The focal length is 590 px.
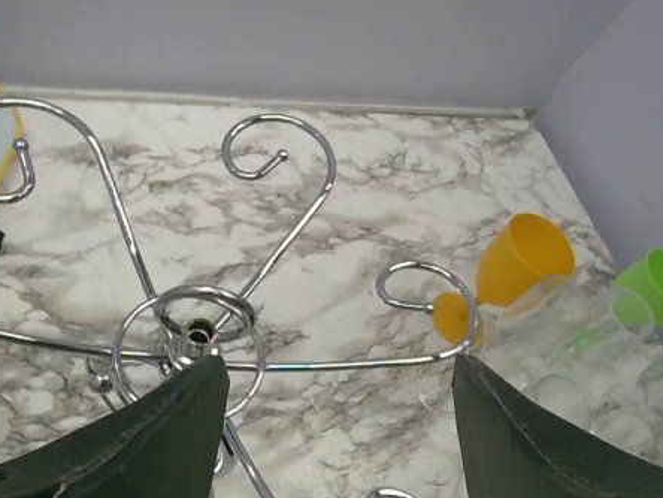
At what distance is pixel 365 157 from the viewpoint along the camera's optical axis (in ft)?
2.67

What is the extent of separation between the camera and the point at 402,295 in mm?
704

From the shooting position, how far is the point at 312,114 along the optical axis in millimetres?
823

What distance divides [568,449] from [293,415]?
1.673 ft

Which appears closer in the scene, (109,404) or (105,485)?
(105,485)

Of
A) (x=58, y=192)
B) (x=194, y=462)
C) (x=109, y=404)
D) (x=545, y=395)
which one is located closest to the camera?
(x=194, y=462)

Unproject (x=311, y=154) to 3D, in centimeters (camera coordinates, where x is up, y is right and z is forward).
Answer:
(12.1, -2.5, 77.7)

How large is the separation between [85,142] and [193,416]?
605 millimetres

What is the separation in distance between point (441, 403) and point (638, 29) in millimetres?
659

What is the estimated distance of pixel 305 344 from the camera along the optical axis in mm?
618

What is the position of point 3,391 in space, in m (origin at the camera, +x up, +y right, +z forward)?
(-0.118, -0.271, 0.490)

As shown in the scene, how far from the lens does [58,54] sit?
2.149ft

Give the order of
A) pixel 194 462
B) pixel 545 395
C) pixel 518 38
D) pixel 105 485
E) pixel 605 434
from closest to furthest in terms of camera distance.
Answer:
pixel 105 485 < pixel 194 462 < pixel 545 395 < pixel 605 434 < pixel 518 38

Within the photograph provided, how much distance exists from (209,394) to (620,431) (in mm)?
732

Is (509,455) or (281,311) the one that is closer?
(509,455)

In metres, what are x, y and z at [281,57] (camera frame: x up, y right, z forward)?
(0.239, -0.062, 0.760)

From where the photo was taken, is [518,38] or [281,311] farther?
[518,38]

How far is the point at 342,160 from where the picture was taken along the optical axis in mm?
792

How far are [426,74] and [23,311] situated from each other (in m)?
0.63

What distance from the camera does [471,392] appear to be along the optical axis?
0.12m

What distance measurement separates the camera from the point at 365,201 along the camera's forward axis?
76.7 centimetres

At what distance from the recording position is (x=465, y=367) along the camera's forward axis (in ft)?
0.43

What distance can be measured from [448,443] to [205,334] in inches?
18.48
